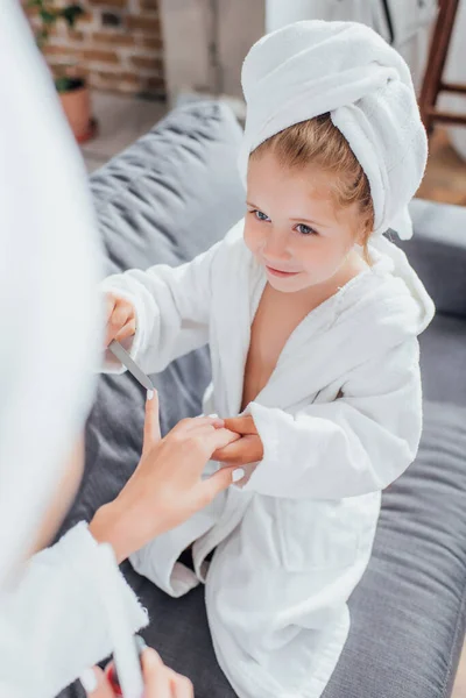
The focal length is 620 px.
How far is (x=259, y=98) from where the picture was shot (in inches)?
26.1

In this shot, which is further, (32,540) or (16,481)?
(32,540)

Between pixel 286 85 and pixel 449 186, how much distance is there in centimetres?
208

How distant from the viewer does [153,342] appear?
0.89 m

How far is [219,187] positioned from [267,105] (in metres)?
0.54

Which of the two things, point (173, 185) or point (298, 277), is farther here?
point (173, 185)

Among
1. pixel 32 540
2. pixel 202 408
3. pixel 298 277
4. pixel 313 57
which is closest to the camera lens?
pixel 32 540

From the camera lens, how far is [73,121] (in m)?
2.50

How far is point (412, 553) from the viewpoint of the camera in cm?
97

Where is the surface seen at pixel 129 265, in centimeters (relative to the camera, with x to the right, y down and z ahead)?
(-17, -14, 101)

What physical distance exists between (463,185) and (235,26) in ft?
3.59

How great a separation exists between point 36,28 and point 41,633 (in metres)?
2.92

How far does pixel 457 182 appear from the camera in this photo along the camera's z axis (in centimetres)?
254

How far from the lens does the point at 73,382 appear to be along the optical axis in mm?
381

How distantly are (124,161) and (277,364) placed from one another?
591 millimetres

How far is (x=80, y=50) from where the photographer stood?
9.26 feet

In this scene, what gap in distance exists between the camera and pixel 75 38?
279cm

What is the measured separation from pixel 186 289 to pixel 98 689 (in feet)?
1.75

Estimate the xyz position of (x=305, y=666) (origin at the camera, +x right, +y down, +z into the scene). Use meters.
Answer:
(0.09, 0.41, 0.79)

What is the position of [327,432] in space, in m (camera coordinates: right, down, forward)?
(0.11, 0.10, 0.71)

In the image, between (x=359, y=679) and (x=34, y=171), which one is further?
(x=359, y=679)

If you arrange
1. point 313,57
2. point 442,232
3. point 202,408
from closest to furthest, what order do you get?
1. point 313,57
2. point 202,408
3. point 442,232

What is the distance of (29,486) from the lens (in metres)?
0.36
